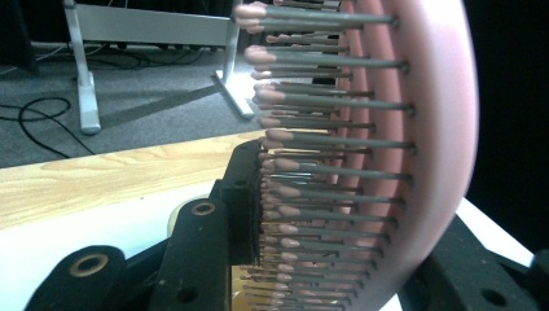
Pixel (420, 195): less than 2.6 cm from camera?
No.
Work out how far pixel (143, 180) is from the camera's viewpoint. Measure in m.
Approximately 0.315 m.
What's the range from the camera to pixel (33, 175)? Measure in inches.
Approximately 11.3 in.
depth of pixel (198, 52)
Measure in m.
Approximately 2.006 m.
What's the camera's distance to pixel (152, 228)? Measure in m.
Approximately 0.253 m.
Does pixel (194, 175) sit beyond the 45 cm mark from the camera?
No.
